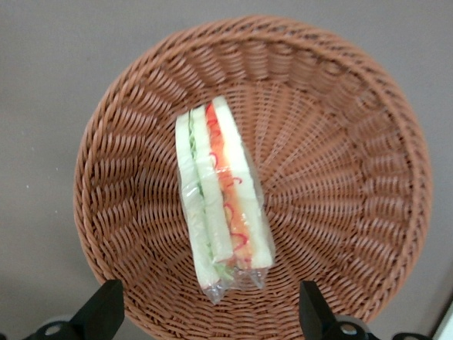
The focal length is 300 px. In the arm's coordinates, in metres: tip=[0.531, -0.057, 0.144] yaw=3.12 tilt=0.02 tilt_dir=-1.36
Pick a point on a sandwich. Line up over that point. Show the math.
Sandwich: at (218, 201)
Going straight down, the gripper lands at: (214, 277)
Gap right in the image ≈ 0.001 m
Gap up in the image ≈ 0.041 m
Image right, in the arm's axes = (cos(yaw), sin(yaw)) = (cos(3.12), sin(3.12)) = (-1.000, 0.022)
Image up, in the arm's axes = (-sin(yaw), cos(yaw)) = (-0.022, -1.000)
Move = gap right · image right + gap up · image up = 0.001 · (-1.000, 0.022) + 0.041 · (-0.022, -1.000) = (-0.002, -0.041) m
New position = tip + move = (0.531, -0.057) + (-0.002, -0.041) = (0.529, -0.098) m
Length of the move = √((-0.002)² + (-0.041)²) = 0.041 m
Lined up before the move (within 0.02 m)? 0.041 ≥ 0.02, so no
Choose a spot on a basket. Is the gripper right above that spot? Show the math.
Basket: at (342, 154)
Going straight down, the gripper lands at: (214, 277)
Gap right in the image ≈ 0.112 m
Gap up in the image ≈ 0.064 m
Image right, in the arm's axes = (cos(yaw), sin(yaw)) = (cos(3.12), sin(3.12)) = (-1.000, 0.022)
Image up, in the arm's axes = (-sin(yaw), cos(yaw)) = (-0.022, -1.000)
Move = gap right · image right + gap up · image up = 0.112 · (-1.000, 0.022) + 0.064 · (-0.022, -1.000) = (-0.113, -0.062) m
New position = tip + move = (0.531, -0.057) + (-0.113, -0.062) = (0.418, -0.119) m
Length of the move = √((-0.113)² + (-0.062)²) = 0.129 m
Lined up (within 0.02 m)? 0.129 ≥ 0.02, so no
